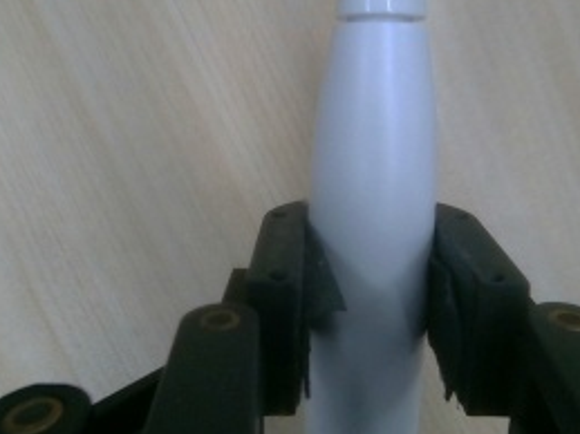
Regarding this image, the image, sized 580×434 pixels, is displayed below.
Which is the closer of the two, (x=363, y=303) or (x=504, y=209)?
(x=363, y=303)

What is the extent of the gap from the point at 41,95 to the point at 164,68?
1.37 inches

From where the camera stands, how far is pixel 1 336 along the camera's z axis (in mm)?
144

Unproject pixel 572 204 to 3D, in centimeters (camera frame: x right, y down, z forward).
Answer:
(8.3, -0.4, 13.7)

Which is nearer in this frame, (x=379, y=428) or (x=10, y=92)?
(x=379, y=428)

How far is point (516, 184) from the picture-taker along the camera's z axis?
5.38 inches

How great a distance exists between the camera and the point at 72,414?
6.0cm

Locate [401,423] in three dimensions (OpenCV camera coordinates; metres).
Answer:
(0.021, 0.039, 0.091)

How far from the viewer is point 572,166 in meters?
0.14

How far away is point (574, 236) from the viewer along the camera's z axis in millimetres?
138

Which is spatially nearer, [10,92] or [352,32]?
[352,32]

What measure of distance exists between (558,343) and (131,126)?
0.12m

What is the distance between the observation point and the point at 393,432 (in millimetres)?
90

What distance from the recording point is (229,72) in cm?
13.5

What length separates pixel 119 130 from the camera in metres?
0.14

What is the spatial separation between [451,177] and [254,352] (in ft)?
0.31

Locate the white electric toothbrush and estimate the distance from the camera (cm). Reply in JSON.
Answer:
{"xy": [372, 151], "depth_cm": 8.1}

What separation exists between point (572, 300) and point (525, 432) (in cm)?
8.7
